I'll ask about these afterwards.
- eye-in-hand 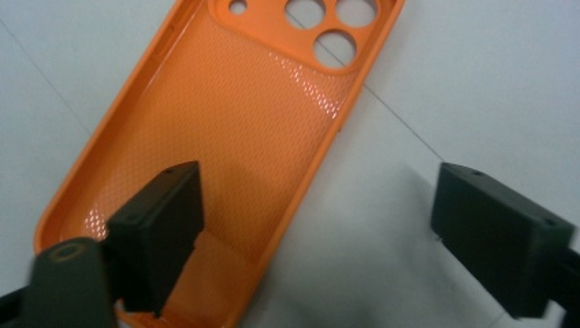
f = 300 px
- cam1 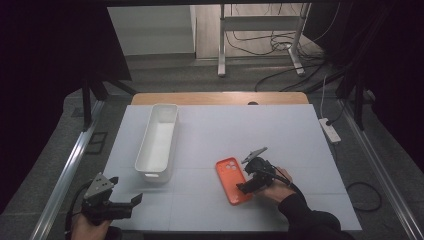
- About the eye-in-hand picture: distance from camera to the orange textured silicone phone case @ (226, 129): 11 centimetres
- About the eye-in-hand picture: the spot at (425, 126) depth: 11 centimetres
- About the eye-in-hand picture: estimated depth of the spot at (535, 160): 11 centimetres
